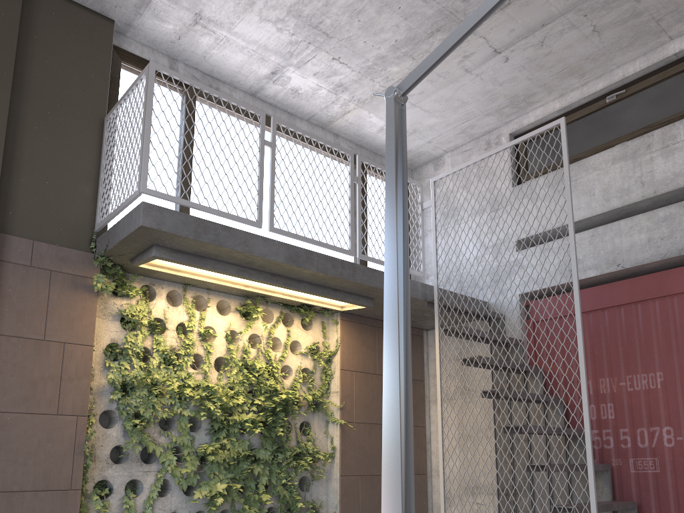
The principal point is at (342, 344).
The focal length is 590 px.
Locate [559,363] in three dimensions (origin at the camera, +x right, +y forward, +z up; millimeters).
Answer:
(2033, 5476, -171)

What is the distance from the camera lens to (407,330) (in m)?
1.63

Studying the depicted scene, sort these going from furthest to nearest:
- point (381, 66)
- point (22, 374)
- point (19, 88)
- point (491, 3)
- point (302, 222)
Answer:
point (302, 222), point (381, 66), point (19, 88), point (22, 374), point (491, 3)

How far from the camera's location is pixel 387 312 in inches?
63.7

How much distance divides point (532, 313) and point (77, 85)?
14.5ft

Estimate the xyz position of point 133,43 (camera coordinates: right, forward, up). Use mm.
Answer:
(-1757, 4931, 2534)

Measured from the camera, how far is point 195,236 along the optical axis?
3.92 m

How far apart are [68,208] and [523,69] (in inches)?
160

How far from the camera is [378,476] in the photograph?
578 centimetres

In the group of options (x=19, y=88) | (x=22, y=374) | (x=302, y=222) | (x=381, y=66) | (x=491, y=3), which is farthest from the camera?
(x=302, y=222)

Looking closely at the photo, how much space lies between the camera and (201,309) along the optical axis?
5096 millimetres

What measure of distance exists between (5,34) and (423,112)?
12.1 ft

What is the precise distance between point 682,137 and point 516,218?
158 centimetres

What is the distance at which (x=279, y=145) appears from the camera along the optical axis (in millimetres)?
5853

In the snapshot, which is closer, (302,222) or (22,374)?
(22,374)

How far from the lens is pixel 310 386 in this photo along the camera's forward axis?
18.3 feet

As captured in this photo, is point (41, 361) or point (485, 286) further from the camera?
point (485, 286)

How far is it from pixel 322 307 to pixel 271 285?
1046 millimetres

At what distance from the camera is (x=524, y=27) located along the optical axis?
4800 millimetres

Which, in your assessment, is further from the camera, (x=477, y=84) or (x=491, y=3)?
(x=477, y=84)

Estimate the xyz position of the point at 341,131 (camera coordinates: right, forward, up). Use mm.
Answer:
(-4, 6305, 2298)

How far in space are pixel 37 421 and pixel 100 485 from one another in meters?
0.78

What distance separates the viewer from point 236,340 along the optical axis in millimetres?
5227
